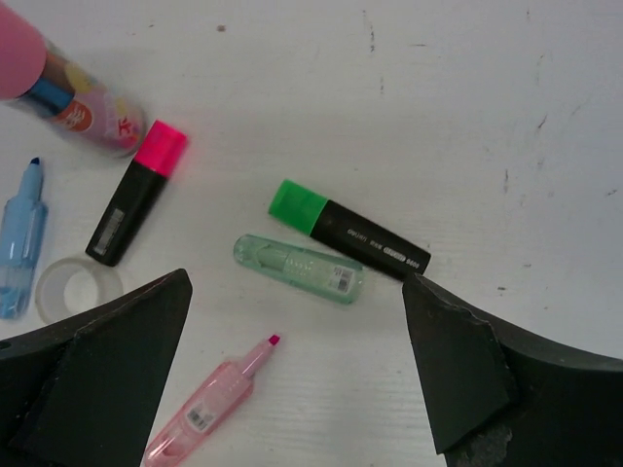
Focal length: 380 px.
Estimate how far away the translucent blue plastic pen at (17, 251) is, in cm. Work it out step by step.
Physical span: about 11.6 cm
Edge pixels: (5, 318), (35, 159)
Span in pixels = sqrt((35 - 5)^2 + (318 - 159)^2) = 162 px
Depth = focal length * physical span / span in pixels = 380 * 11.6 / 162 = 27.2 cm
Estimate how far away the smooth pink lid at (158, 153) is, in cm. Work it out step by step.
Physical span: about 3.2 cm
Edge pixels: (150, 169), (173, 128)
Span in pixels = sqrt((173 - 150)^2 + (169 - 128)^2) = 47 px
Depth = focal length * physical span / span in pixels = 380 * 3.2 / 47 = 25.9 cm
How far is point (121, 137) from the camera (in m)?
0.25
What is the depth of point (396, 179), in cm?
25.2
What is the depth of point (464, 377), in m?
0.09
